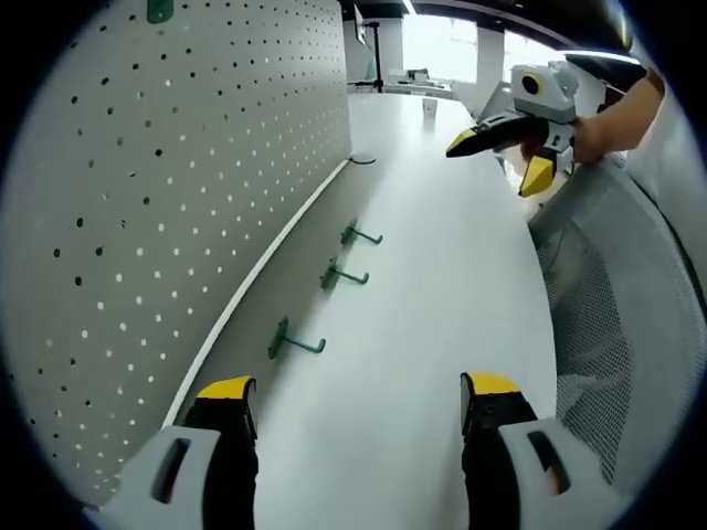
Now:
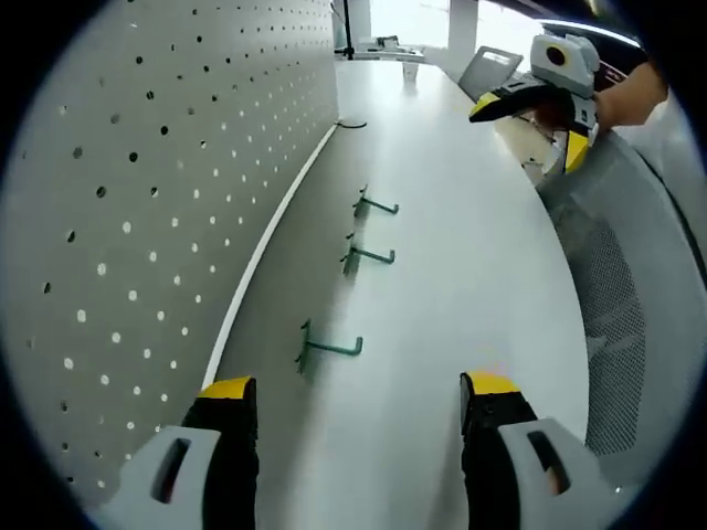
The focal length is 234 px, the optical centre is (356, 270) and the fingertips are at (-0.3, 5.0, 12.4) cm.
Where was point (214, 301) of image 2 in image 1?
[204, 315]
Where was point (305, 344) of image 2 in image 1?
[280, 338]
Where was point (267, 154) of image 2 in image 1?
[275, 185]
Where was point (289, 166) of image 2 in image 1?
[295, 197]
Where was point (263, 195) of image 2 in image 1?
[267, 220]
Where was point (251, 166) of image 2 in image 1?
[258, 194]
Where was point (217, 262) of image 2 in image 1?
[209, 284]
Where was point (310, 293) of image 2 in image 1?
[293, 301]
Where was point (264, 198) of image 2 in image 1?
[268, 222]
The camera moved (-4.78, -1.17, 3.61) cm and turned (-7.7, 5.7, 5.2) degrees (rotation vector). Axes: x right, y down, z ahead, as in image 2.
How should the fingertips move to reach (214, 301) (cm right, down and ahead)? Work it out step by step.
Same point in image 1: (204, 315)
Lens distortion: too large to triangulate
Depth by eye ≈ 16.0 cm
Right of the camera ≈ -11.2 cm
Down from the camera ≈ 2.5 cm
From the fingertips = (right, down, depth) - fingertips = (-11.2, 2.5, 16.0) - (-0.3, 5.0, 12.4) = (-10.9, -2.5, 3.6) cm
Would closing now pinch that exact spot? no
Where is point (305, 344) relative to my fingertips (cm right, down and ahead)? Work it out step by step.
Same point in image 1: (280, 338)
Lens distortion: too large to triangulate
Depth by eye ≈ 16.9 cm
Right of the camera ≈ -3.9 cm
Down from the camera ≈ 5.7 cm
From the fingertips = (right, down, depth) - fingertips = (-3.9, 5.7, 16.9) - (-0.3, 5.0, 12.4) = (-3.6, 0.7, 4.5) cm
Would closing now pinch that exact spot? no
